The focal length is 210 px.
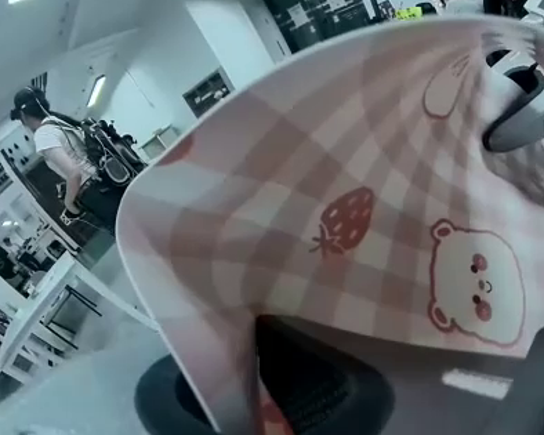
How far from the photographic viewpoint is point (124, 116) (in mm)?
3771

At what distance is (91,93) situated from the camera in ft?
9.302

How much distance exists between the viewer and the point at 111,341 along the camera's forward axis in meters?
1.336

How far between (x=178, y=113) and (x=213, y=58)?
1.278m

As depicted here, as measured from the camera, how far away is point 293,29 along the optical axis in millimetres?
3708

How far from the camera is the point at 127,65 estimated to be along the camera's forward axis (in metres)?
2.784

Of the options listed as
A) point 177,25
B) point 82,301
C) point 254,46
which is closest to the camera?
point 82,301

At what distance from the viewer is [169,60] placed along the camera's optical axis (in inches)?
100.03

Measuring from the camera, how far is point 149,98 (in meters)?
3.214

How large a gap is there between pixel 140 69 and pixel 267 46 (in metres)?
2.620

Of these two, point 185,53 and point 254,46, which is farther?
point 254,46

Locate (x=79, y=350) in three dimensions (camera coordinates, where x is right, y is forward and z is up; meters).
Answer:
(-1.876, 1.376, -1.348)

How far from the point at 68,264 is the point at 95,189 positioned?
0.500 metres

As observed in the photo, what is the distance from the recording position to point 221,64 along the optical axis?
2.424m

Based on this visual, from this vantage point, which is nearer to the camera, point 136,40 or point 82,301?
point 82,301

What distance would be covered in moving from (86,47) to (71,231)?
324.9 centimetres

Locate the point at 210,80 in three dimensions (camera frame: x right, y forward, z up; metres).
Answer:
(-0.842, 2.567, 1.951)

